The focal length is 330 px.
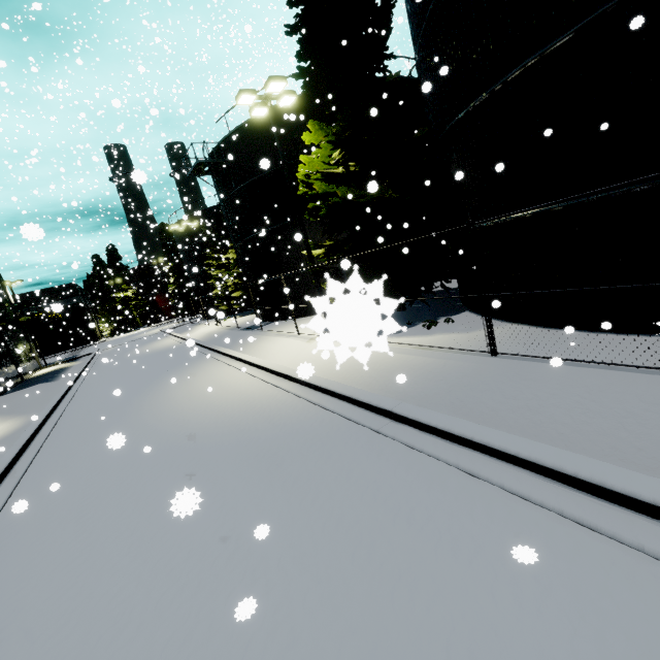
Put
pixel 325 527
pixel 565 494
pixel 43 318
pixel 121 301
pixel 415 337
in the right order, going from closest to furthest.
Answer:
1. pixel 565 494
2. pixel 325 527
3. pixel 415 337
4. pixel 43 318
5. pixel 121 301

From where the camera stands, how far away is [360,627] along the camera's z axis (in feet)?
9.80

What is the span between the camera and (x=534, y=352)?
7.35 metres

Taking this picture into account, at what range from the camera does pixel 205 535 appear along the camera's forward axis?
465 centimetres

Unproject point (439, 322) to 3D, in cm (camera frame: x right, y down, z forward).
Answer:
(382, -27, 1149)

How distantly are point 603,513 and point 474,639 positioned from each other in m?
1.86

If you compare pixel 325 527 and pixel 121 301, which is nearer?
pixel 325 527

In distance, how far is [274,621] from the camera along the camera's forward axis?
3248 mm

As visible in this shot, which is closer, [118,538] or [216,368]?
[118,538]

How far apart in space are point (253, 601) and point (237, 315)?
36.7 metres

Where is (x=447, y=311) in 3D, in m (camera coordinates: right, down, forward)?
(4.63, -0.71, 13.06)

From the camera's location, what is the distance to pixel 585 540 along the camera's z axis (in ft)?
10.5

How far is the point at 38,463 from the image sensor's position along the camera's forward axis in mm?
9148

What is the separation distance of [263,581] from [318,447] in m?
2.56

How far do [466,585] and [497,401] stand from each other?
3.60m

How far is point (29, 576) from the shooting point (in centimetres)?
480

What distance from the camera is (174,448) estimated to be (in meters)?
7.78

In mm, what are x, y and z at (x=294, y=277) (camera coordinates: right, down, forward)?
(-2308, -3378, 21406)

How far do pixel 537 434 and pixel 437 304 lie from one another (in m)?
10.2

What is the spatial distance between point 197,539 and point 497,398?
5.42m

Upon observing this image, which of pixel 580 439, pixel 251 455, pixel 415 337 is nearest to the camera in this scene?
pixel 580 439

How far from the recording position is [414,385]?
7625 mm

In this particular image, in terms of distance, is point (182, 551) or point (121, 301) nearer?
point (182, 551)
